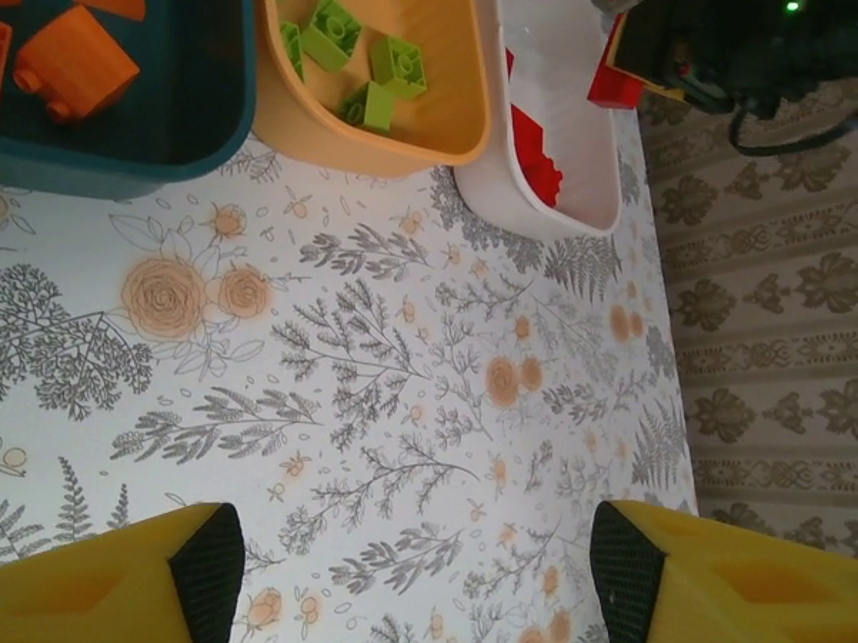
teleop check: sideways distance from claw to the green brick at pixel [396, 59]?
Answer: Left by 1.0 centimeters
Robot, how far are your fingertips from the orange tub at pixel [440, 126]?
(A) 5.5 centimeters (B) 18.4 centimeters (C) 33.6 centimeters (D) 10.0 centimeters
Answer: (C) 33.6 centimeters
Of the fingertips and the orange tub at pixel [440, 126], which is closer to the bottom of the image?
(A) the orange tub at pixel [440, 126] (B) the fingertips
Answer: (B) the fingertips
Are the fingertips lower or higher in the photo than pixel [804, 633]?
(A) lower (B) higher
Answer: (B) higher
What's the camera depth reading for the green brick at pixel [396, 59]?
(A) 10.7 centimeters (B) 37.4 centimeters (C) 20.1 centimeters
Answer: (B) 37.4 centimeters
